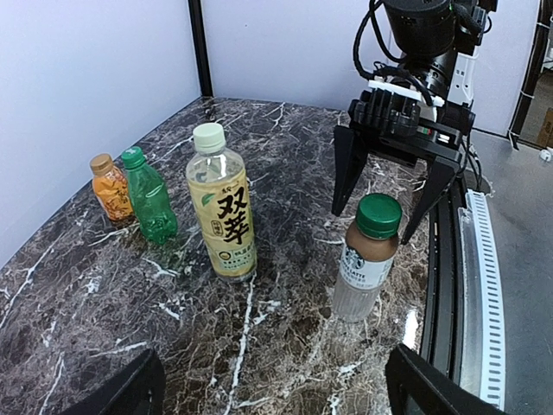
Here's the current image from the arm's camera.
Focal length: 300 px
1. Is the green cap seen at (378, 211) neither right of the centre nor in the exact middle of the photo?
no
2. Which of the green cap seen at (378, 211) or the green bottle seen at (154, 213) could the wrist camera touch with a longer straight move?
the green bottle
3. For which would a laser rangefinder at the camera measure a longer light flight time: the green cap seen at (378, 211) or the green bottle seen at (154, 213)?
the green bottle
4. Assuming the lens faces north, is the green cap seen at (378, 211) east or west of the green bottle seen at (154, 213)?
east
